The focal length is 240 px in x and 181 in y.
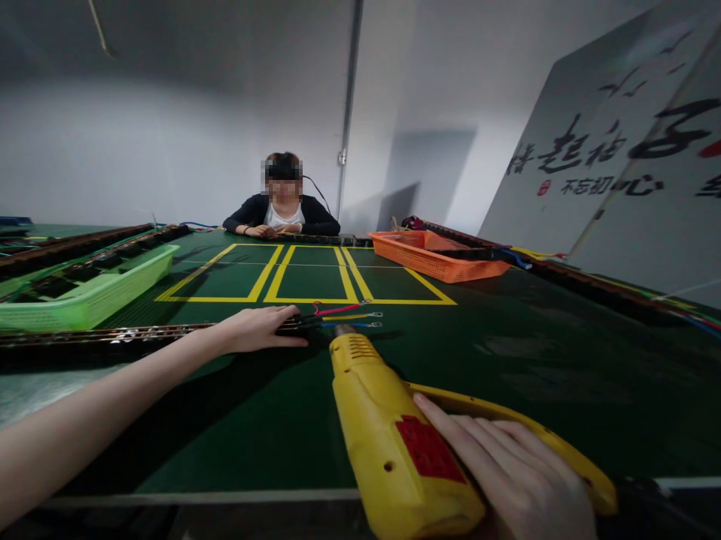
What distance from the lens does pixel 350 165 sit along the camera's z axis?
2478 millimetres

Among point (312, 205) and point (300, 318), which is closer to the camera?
point (300, 318)

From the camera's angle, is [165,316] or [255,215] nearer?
[165,316]

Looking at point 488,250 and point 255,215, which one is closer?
point 488,250

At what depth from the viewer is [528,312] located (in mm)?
555

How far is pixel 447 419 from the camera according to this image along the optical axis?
19.3cm

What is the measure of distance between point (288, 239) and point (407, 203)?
7.853 ft

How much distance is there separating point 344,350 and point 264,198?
1237mm

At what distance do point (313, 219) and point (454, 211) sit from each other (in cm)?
280.3

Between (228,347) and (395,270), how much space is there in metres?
0.571

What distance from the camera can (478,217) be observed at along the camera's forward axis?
12.779 feet

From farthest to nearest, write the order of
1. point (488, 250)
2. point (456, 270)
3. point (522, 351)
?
1. point (456, 270)
2. point (488, 250)
3. point (522, 351)

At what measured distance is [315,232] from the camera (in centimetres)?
126.8

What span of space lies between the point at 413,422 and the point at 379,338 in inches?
8.06

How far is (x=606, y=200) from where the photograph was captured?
41.06 inches

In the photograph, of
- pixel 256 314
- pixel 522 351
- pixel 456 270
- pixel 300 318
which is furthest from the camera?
pixel 456 270

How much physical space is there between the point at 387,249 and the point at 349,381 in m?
0.636

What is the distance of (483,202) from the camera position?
372.9 cm

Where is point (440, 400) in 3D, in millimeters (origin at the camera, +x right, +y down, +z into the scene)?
(75, 169, 249)

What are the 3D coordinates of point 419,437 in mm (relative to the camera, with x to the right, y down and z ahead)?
(38, 149, 169)

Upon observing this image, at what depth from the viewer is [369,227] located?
8.793 ft

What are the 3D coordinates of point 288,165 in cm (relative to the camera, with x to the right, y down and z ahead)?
(-36.0, -69.5, 115.6)

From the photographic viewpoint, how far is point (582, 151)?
4.099ft
